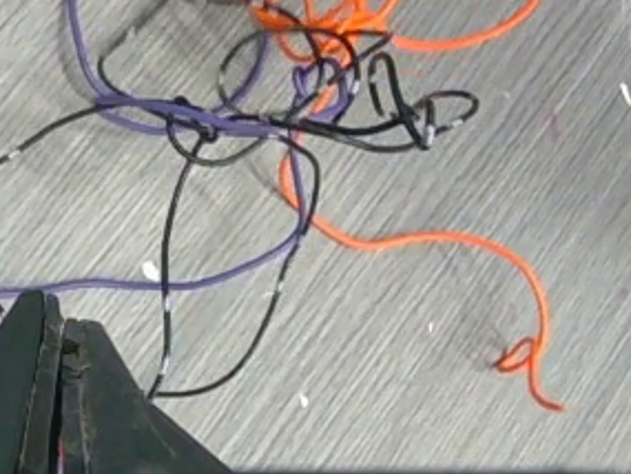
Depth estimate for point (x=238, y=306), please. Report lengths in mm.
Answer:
About 265 millimetres
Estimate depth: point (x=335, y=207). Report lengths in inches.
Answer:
About 11.1 inches
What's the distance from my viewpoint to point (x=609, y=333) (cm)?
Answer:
About 35.3 centimetres
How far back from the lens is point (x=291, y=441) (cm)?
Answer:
About 27.8 centimetres
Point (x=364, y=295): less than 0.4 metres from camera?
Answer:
Yes
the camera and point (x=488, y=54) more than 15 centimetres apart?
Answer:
Yes
